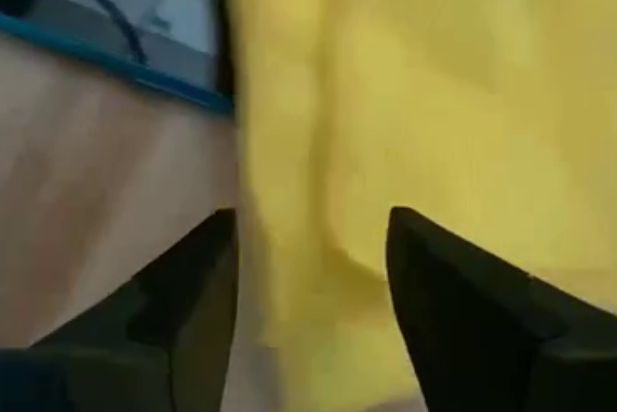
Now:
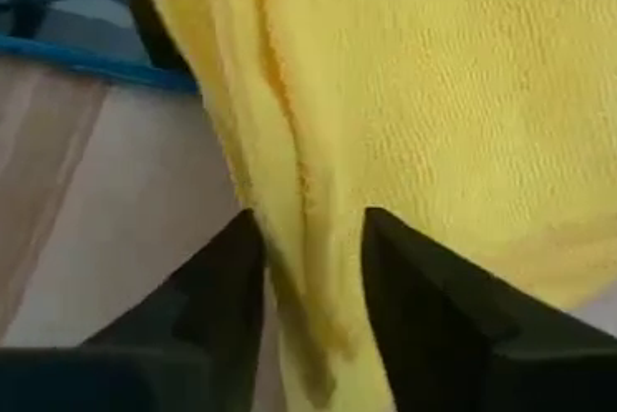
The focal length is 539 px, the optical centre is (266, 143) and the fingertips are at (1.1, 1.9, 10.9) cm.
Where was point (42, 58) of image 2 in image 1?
[100, 65]
